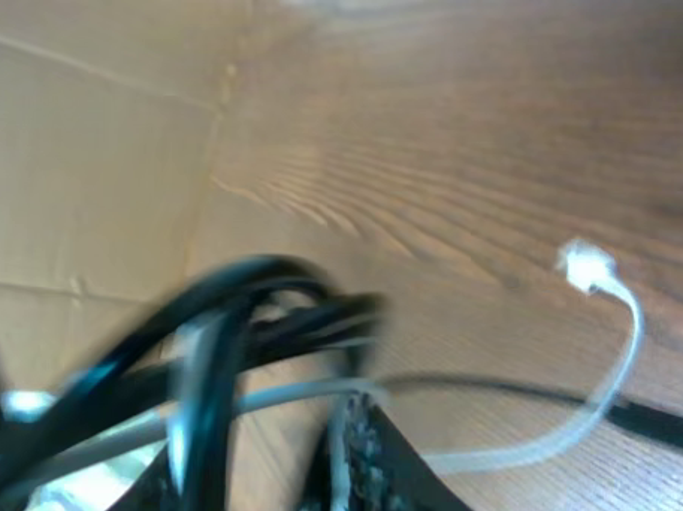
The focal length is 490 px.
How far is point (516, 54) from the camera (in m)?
0.330
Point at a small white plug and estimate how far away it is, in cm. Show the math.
Location: (586, 263)
Opposite edges: (569, 242), (600, 282)
Span in pixels = √((600 - 569)² + (282 - 242)²) = 51 px
Real span ≈ 2.8 cm
Depth = focal length · real span / span in pixels = 490 · 2.8 / 51 = 26.9 cm
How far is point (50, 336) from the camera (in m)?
0.877
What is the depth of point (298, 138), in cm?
60.1
